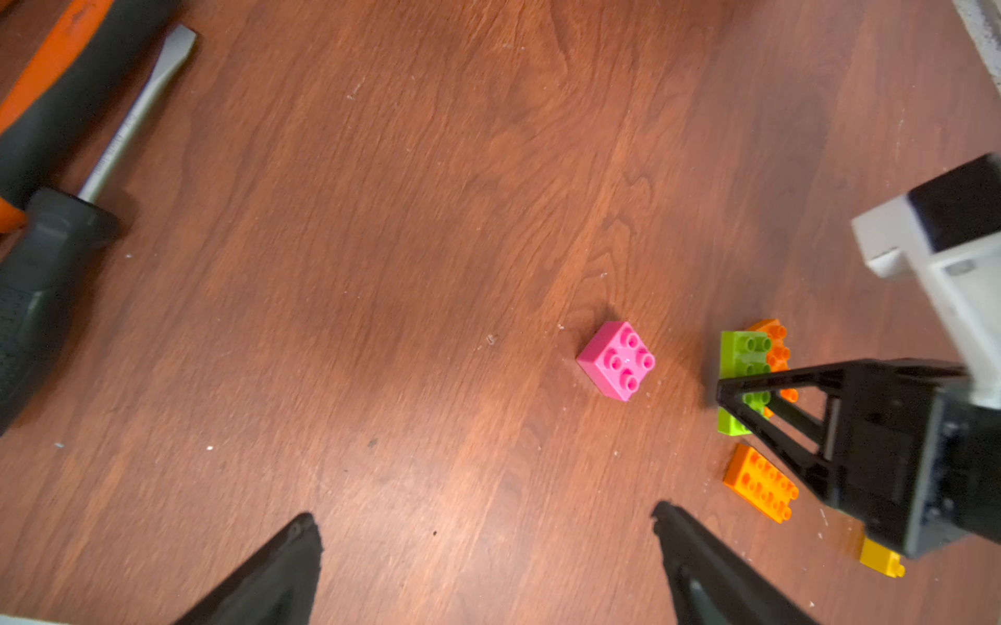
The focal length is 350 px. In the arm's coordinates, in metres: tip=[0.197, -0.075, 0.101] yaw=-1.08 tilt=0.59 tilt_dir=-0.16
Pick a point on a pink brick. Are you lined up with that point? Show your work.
Pink brick: pixel (617, 361)
Spot straight below the gripper: (424, 423)
Error right in the picture ≈ 0.108 m
Error up in the picture ≈ 0.028 m
Picture right, in the arm's axes = (cos(yaw), sin(yaw)) = (cos(-1.08), sin(-1.08)) = (0.471, -0.882)
Picture up, in the arm's axes = (-sin(yaw), cos(yaw)) = (0.882, 0.471)
Move = error right × picture right + error up × picture up = 0.108 × (0.471, -0.882) + 0.028 × (0.882, 0.471) = (0.076, -0.082) m
Target = tip + move = (0.197, -0.075) + (0.076, -0.082) = (0.273, -0.157) m
Length of the move = √(0.076² + (-0.082)²) = 0.112 m
Lined up (within 0.02 m)? 0.112 ≥ 0.02, so no
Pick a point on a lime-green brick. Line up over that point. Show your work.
Lime-green brick: pixel (745, 348)
Spot straight below the gripper: (424, 423)
Error right in the picture ≈ 0.218 m
Error up in the picture ≈ 0.032 m
Picture right, in the arm's axes = (cos(yaw), sin(yaw)) = (cos(-1.08), sin(-1.08)) = (0.471, -0.882)
Picture up, in the arm's axes = (-sin(yaw), cos(yaw)) = (0.882, 0.471)
Move = error right × picture right + error up × picture up = 0.218 × (0.471, -0.882) + 0.032 × (0.882, 0.471) = (0.131, -0.177) m
Target = tip + move = (0.197, -0.075) + (0.131, -0.177) = (0.328, -0.252) m
Length of the move = √(0.131² + (-0.177)²) = 0.220 m
Already lined up (within 0.02 m)? 0.220 ≥ 0.02, so no
